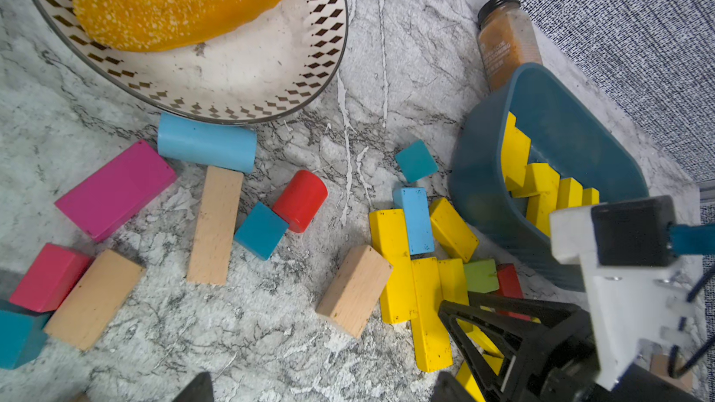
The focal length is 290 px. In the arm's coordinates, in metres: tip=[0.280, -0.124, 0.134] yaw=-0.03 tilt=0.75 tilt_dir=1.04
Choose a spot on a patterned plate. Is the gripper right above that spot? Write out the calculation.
Patterned plate: pixel (244, 78)
Spot straight below the gripper: (247, 325)
Offset right in the image ≈ -0.011 m
Offset up in the image ≈ 0.172 m
Image right, in the arm's axes = (cos(yaw), sin(yaw)) = (cos(-0.03), sin(-0.03)) = (1.000, -0.030)
Image up, in the arm's axes = (-sin(yaw), cos(yaw)) = (0.030, 1.000)
Move = offset right * image right + offset up * image up = -0.011 * (1.000, -0.030) + 0.172 * (0.030, 1.000) = (-0.006, 0.172) m
Target = tip + move = (0.280, -0.124) + (-0.006, 0.172) = (0.274, 0.048) m
Distance to move = sqrt((-0.006)^2 + 0.172^2) = 0.172 m
Lined up (within 0.02 m)? 0.172 >= 0.02, so no
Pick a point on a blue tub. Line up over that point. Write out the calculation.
Blue tub: pixel (574, 143)
Spot straight below the gripper: (247, 325)
Offset right in the image ≈ 0.364 m
Offset up in the image ≈ 0.176 m
Image right, in the arm's axes = (cos(yaw), sin(yaw)) = (cos(-0.03), sin(-0.03)) = (1.000, -0.030)
Image up, in the arm's axes = (-sin(yaw), cos(yaw)) = (0.030, 1.000)
Move = offset right * image right + offset up * image up = 0.364 * (1.000, -0.030) + 0.176 * (0.030, 1.000) = (0.369, 0.165) m
Target = tip + move = (0.280, -0.124) + (0.369, 0.165) = (0.649, 0.041) m
Distance to move = sqrt(0.369^2 + 0.165^2) = 0.404 m
Lined up already (within 0.02 m)? 0.404 >= 0.02, so no
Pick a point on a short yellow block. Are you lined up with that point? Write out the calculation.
Short yellow block: pixel (455, 236)
Spot straight below the gripper: (247, 325)
Offset right in the image ≈ 0.189 m
Offset up in the image ≈ 0.066 m
Image right, in the arm's axes = (cos(yaw), sin(yaw)) = (cos(-0.03), sin(-0.03)) = (1.000, -0.030)
Image up, in the arm's axes = (-sin(yaw), cos(yaw)) = (0.030, 1.000)
Move = offset right * image right + offset up * image up = 0.189 * (1.000, -0.030) + 0.066 * (0.030, 1.000) = (0.191, 0.060) m
Target = tip + move = (0.280, -0.124) + (0.191, 0.060) = (0.471, -0.064) m
Distance to move = sqrt(0.191^2 + 0.060^2) = 0.200 m
Lined up (within 0.02 m)? 0.200 >= 0.02, so no
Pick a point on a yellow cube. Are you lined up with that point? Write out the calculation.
Yellow cube: pixel (432, 339)
Spot straight below the gripper: (247, 325)
Offset right in the image ≈ 0.154 m
Offset up in the image ≈ -0.018 m
Image right, in the arm's axes = (cos(yaw), sin(yaw)) = (cos(-0.03), sin(-0.03)) = (1.000, -0.030)
Image up, in the arm's axes = (-sin(yaw), cos(yaw)) = (0.030, 1.000)
Move = offset right * image right + offset up * image up = 0.154 * (1.000, -0.030) + (-0.018) * (0.030, 1.000) = (0.153, -0.023) m
Target = tip + move = (0.280, -0.124) + (0.153, -0.023) = (0.433, -0.147) m
Distance to move = sqrt(0.153^2 + (-0.023)^2) = 0.155 m
Lined up (within 0.02 m)? 0.155 >= 0.02, so no
